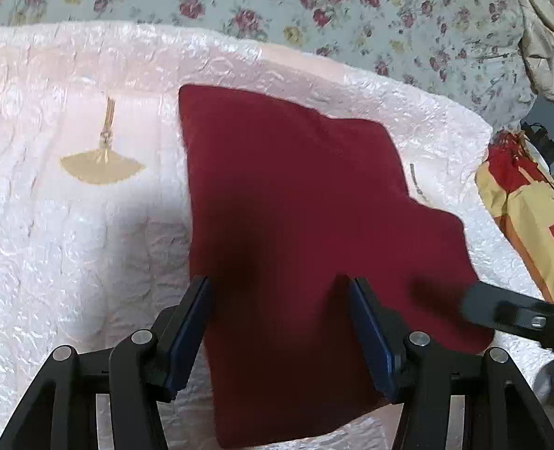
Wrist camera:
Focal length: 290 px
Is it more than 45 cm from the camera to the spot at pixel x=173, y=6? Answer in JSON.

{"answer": false}

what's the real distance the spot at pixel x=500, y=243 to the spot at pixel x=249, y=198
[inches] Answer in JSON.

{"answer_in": 16}

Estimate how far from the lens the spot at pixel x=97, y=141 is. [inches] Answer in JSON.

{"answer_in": 8}

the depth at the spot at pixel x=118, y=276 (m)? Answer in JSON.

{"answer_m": 0.15}

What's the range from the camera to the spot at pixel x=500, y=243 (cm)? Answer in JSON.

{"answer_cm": 34}

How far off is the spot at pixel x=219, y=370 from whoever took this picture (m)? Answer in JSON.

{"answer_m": 0.11}

